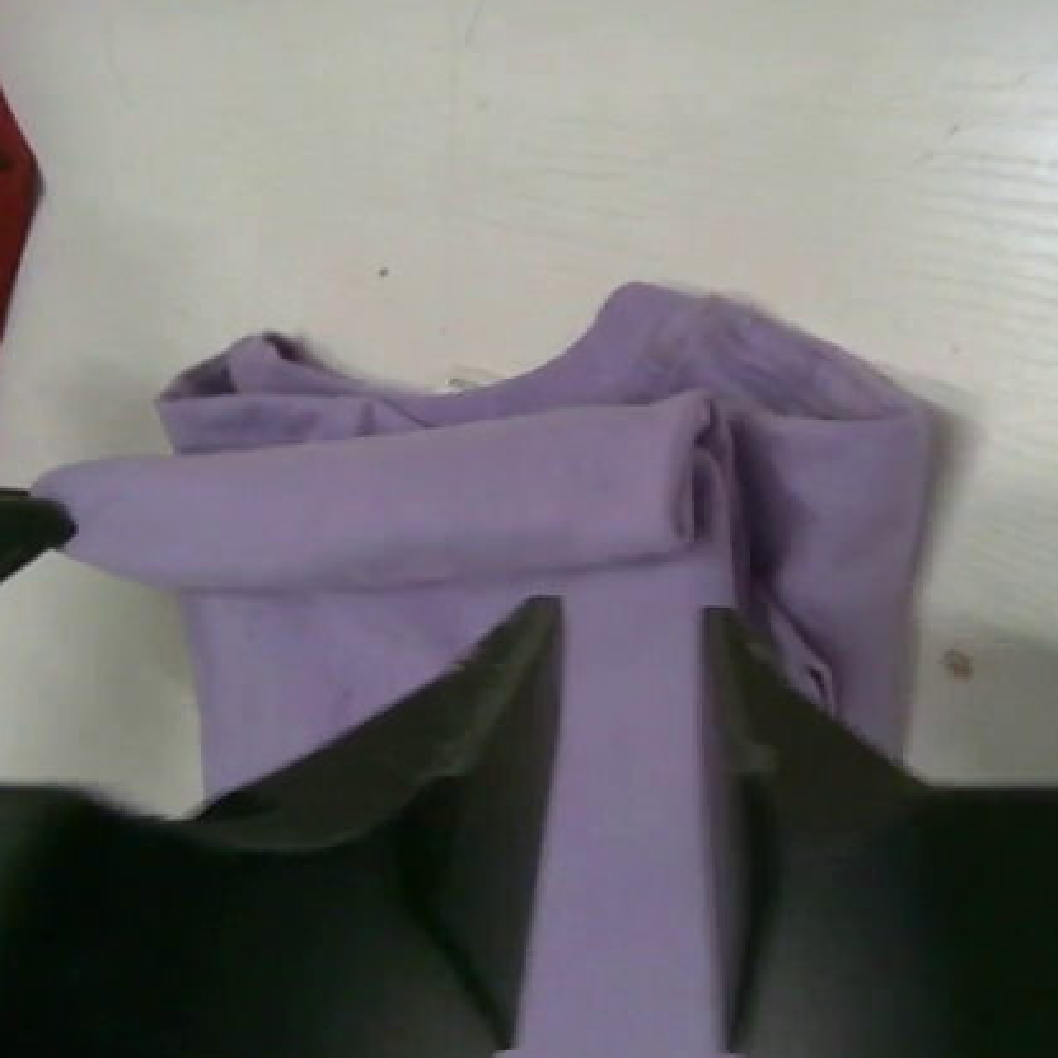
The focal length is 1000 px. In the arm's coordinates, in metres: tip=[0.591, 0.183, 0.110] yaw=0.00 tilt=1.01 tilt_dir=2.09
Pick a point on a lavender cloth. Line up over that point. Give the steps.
Lavender cloth: pixel (344, 527)
Spot straight below the gripper: (859, 579)
Error right in the image ~ -0.127 m
Error up in the image ~ 0.007 m
Image right, in the arm's axes = (cos(yaw), sin(yaw)) = (cos(0.00), sin(0.00)) = (1.000, 0.000)
Image up, in the arm's axes = (-sin(yaw), cos(yaw)) = (0.000, 1.000)
Move = error right * image right + error up * image up = -0.127 * (1.000, 0.000) + 0.007 * (0.000, 1.000) = (-0.127, 0.007) m
New position = tip + move = (0.591, 0.183) + (-0.127, 0.007) = (0.464, 0.190) m
Length of the move = sqrt((-0.127)**2 + 0.007**2) = 0.127 m
Already lined up (within 0.02 m)? 0.127 >= 0.02, so no
